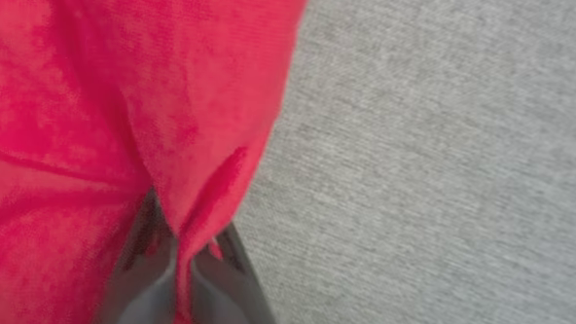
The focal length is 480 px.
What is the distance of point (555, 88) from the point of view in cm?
15.5

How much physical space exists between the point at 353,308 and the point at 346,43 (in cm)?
7.4

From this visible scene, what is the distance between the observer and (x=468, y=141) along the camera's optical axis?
14.9 centimetres

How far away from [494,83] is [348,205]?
0.175ft

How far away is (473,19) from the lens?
0.488ft

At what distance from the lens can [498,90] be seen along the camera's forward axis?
0.494ft

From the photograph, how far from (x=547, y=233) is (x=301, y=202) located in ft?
0.230

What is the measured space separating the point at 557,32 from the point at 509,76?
0.019 metres

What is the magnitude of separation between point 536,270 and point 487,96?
0.167 ft

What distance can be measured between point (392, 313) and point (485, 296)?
1.04 inches

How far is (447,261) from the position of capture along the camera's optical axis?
0.488 ft

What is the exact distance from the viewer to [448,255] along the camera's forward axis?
149mm

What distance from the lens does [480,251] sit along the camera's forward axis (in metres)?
0.151

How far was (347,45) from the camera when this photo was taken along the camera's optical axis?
14.0 cm

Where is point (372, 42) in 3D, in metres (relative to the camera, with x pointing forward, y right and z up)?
(0.142, 0.023, 0.033)

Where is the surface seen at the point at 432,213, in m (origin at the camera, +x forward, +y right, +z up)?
(0.147, 0.039, -0.014)

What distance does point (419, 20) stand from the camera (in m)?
0.145

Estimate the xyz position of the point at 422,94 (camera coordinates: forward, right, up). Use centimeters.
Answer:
(14.6, 3.6, 1.9)
